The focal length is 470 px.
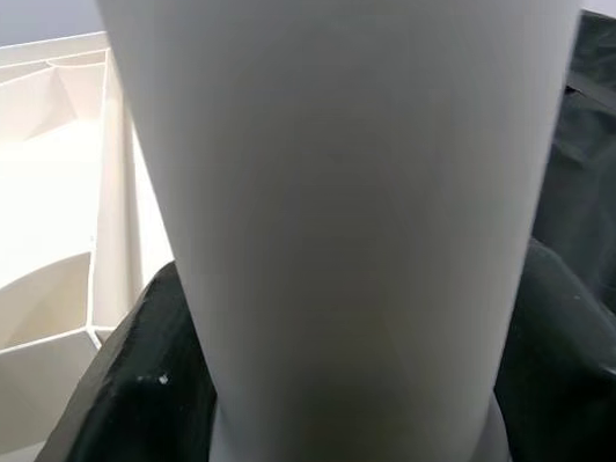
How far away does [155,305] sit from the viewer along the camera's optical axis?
2.65 inches

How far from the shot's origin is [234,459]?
0.219ft

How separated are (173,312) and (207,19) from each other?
0.133ft

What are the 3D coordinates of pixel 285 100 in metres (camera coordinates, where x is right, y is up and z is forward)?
(-0.002, 0.012, 0.044)

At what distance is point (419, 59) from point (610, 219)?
0.654ft

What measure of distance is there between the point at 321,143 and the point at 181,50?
0.052 feet

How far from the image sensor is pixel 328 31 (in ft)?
0.134

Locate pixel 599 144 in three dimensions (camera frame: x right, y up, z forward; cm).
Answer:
(16.1, 4.8, 25.7)

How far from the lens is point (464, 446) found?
64mm

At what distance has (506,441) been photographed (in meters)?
0.066

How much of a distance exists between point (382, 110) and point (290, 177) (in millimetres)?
11

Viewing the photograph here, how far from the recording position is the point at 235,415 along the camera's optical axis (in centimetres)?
6.3

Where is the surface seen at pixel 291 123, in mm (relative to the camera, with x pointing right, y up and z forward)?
(-2, 11, 45)

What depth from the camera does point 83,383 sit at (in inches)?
2.43

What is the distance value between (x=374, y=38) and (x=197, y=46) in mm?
16

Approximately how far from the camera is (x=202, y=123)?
4.7 cm

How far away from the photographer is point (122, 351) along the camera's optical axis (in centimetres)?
6.1
